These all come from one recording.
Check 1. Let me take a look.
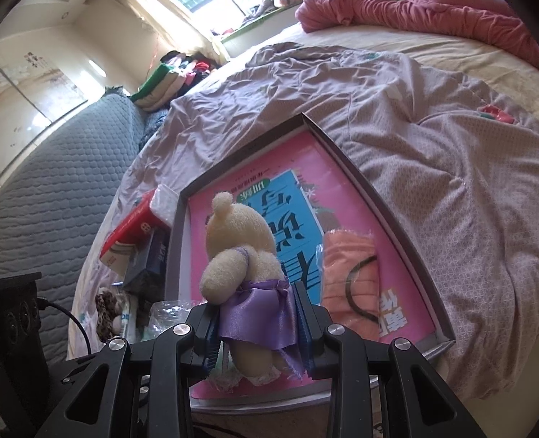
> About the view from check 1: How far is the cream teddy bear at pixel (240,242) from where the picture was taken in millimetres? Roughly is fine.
Looks like 112 millimetres.
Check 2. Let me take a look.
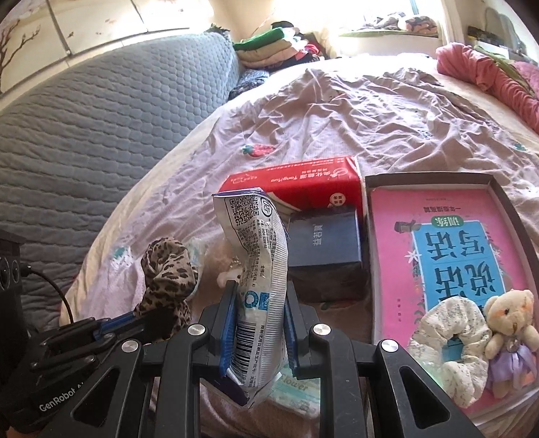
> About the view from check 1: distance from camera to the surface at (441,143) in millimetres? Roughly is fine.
Roughly 162 millimetres.
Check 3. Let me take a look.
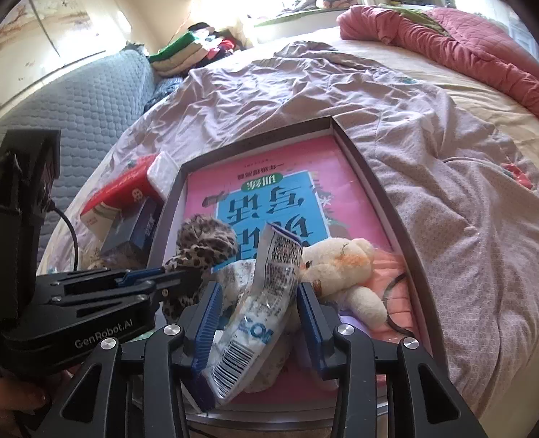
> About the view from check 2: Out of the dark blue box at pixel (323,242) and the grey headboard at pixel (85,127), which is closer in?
The nearer one is the dark blue box.
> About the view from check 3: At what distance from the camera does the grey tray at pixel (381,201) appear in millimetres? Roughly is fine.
Roughly 173 millimetres from the viewpoint.
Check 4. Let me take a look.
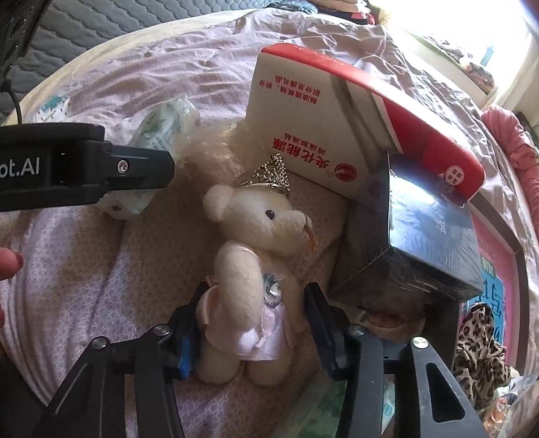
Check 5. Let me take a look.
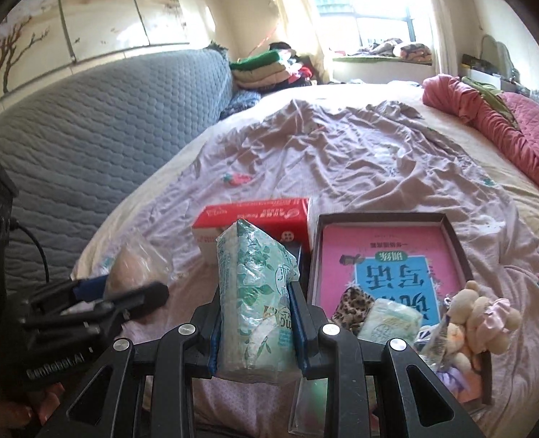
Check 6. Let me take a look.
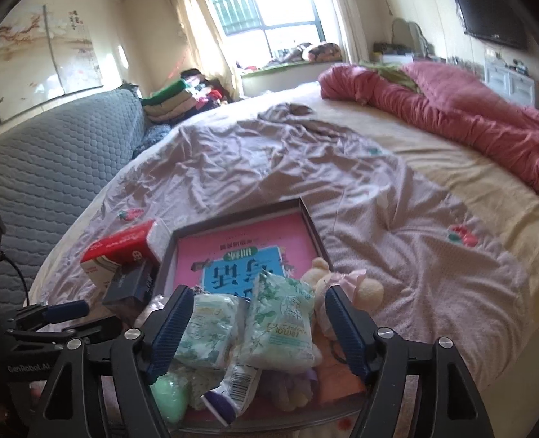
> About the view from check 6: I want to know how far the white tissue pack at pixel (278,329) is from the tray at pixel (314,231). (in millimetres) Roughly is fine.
Around 170 millimetres, point to point.
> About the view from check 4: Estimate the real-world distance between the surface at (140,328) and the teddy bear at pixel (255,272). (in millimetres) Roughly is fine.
70 millimetres
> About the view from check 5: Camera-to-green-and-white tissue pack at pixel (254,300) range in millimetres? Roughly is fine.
Somewhere near 83 millimetres.
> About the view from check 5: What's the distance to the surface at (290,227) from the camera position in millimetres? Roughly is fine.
Estimated at 286 millimetres.
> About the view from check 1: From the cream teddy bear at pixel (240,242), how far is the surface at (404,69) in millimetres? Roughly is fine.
The distance is about 353 millimetres.
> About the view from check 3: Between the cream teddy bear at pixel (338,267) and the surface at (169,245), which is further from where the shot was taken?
The surface at (169,245), I'd say.
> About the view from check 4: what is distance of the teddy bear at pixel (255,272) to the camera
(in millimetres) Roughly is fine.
Somewhere near 85 millimetres.
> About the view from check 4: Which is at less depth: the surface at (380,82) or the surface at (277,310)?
the surface at (277,310)
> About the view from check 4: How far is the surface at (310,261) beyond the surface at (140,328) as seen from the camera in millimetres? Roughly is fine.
42 millimetres more distance.
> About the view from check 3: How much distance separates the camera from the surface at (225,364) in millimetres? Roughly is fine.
I'd say 91 millimetres.
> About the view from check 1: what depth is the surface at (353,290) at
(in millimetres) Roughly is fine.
Looks like 134 millimetres.
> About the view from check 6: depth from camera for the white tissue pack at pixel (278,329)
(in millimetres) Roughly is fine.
Roughly 142 millimetres from the viewpoint.
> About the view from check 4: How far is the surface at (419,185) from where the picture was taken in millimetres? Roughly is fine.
The depth is 104 millimetres.
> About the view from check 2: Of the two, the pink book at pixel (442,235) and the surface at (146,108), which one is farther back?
I'd go with the surface at (146,108).
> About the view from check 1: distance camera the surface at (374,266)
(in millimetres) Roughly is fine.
Depth: 141 millimetres.
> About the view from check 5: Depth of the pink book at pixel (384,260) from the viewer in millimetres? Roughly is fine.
It's about 287 millimetres away.
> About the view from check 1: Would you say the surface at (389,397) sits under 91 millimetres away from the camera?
Yep
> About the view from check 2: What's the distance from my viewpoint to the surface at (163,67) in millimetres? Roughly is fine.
Its depth is about 786 millimetres.
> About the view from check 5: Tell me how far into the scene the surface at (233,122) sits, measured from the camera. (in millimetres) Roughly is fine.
Its depth is about 1077 millimetres.
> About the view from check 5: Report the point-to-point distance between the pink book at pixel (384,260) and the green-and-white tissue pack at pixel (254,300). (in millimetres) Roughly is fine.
~268 millimetres
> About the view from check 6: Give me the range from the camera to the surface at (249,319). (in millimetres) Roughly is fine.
Its depth is about 155 millimetres.
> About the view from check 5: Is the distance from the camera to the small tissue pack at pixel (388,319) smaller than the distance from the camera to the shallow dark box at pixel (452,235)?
Yep
